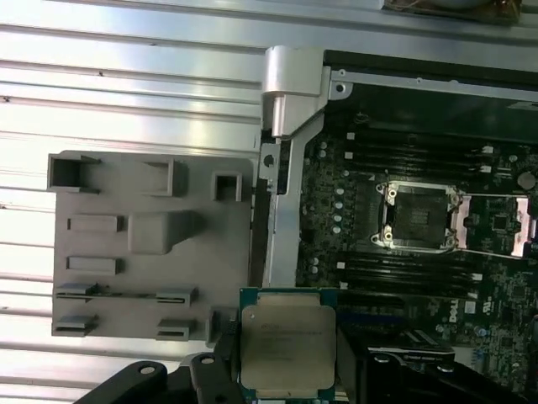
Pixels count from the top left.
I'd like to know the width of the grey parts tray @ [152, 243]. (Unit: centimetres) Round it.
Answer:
Approximately 22 cm.
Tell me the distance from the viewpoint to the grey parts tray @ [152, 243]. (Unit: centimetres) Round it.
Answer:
Approximately 23 cm.
